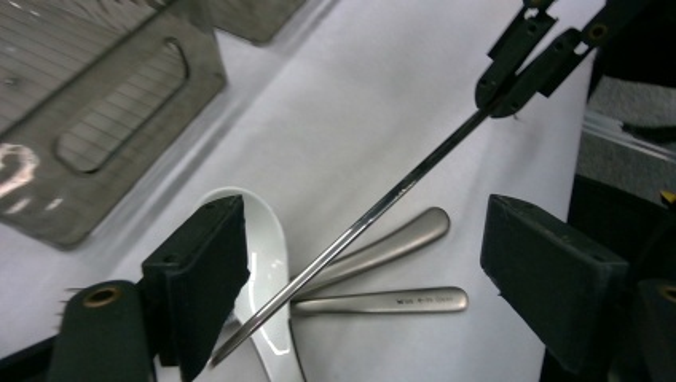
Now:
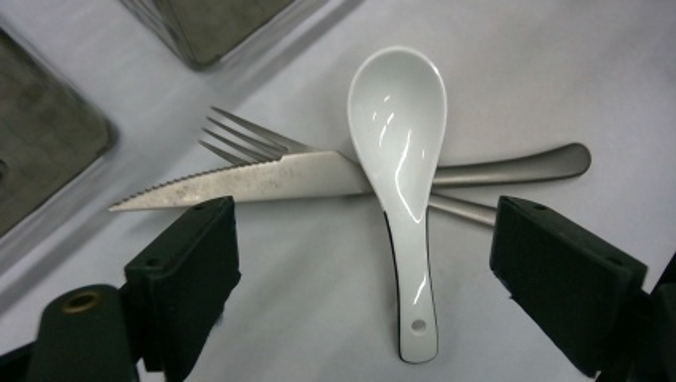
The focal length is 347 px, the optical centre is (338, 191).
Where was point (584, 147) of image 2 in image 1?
[439, 208]
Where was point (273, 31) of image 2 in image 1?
[138, 194]
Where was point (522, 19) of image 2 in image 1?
[358, 118]
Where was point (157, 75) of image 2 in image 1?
[28, 268]
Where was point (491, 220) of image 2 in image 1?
[373, 306]
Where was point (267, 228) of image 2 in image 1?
out of view
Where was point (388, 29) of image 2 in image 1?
[242, 161]
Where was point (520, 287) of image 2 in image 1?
on the gripper
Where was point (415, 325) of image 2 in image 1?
out of view
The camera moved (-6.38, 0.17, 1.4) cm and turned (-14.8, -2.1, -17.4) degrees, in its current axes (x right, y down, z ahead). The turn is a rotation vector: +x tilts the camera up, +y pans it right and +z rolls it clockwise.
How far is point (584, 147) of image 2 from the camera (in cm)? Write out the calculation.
Same point in image 1: (439, 208)
Lens distortion: small
Corrected for the turn = (439, 208) rotated by (14.8, 2.1, 17.4) degrees = (458, 151)
Disparity in x = 458 − 584 = -126 px
Pixels from centre = 458 − 338 = 120 px
Depth = (focal length × move right − pixels from centre × move ahead) / disparity = (347 × (-6.38) − 120 × 1.4) / (-126) = (-2213.86 − 168) / (-126) = -2381.86 / (-126) = 18.9 cm
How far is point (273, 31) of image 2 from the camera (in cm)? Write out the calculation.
Same point in image 1: (138, 194)
Lens distortion: small
Corrected for the turn = (138, 194) rotated by (14.8, 2.1, 17.4) degrees = (166, 43)
Disparity in x = 166 − 273 = -107 px
Pixels from centre = 166 − 338 = -172 px
Depth = (focal length × move right − pixels from centre × move ahead) / disparity = (347 × (-6.38) − (-172) × 1.4) / (-107) = (-2213.86 − (-240.8)) / (-107) = -1973.06 / (-107) = 18.4 cm
